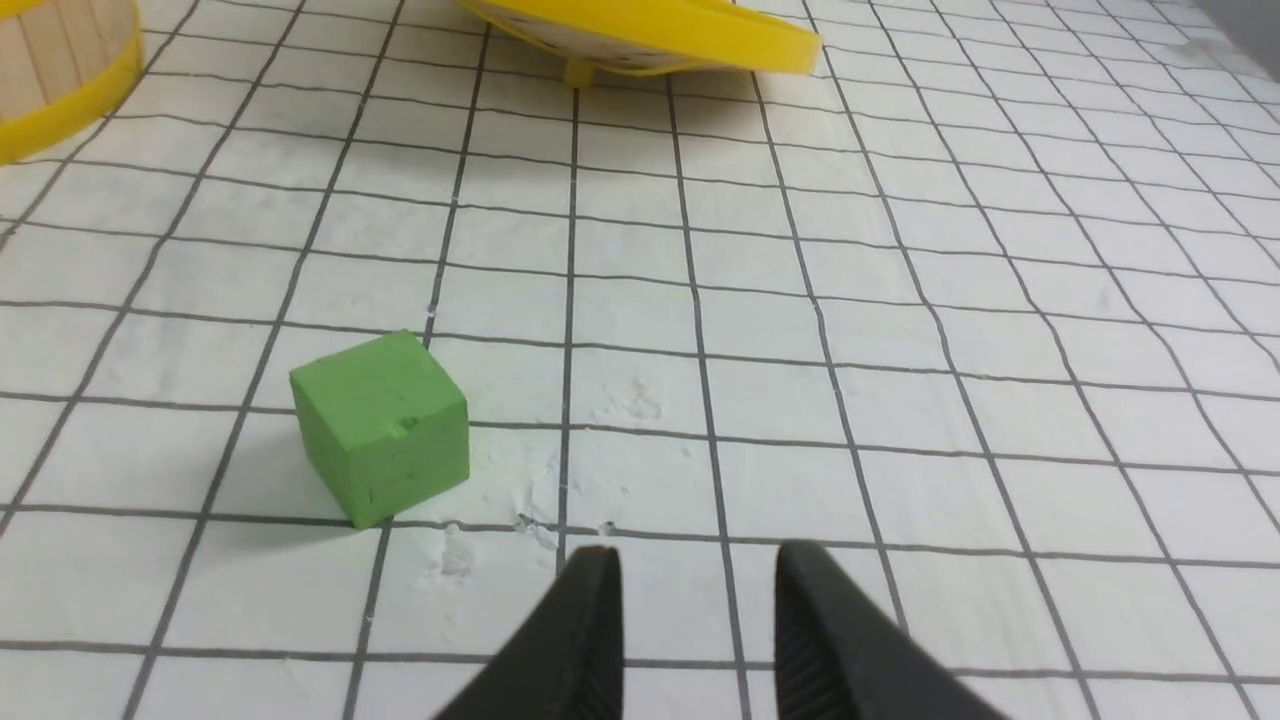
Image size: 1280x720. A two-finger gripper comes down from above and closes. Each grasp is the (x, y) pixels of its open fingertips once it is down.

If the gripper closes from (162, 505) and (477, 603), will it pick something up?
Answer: No

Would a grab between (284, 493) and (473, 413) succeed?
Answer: Yes

